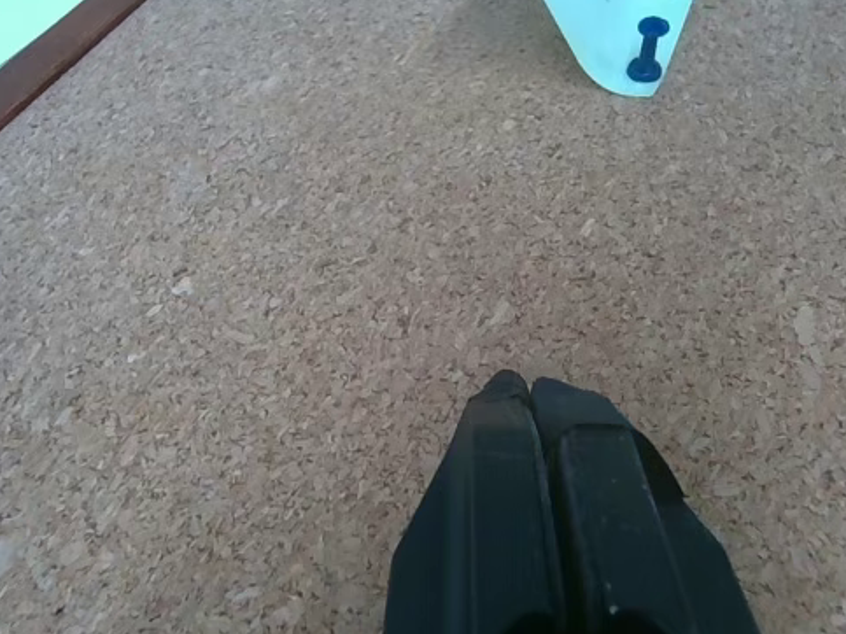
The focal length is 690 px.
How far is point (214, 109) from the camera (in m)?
0.166
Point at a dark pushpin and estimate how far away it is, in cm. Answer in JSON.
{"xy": [643, 69], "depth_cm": 15.3}
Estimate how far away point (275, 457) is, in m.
0.107
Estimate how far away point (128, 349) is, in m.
0.123
